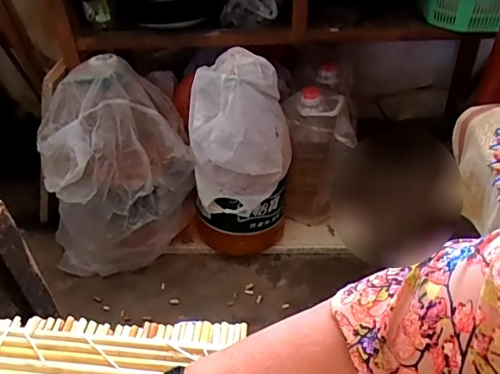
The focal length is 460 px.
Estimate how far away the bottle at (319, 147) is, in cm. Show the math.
Edges: (315, 86), (319, 223)
True size ≈ 35.2 cm
Size in pixels = √((319 - 315)² + (223 - 86)²) = 137 px
Depth = focal length × true size / size in pixels = 460 × 35.2 / 137 = 118.2 cm
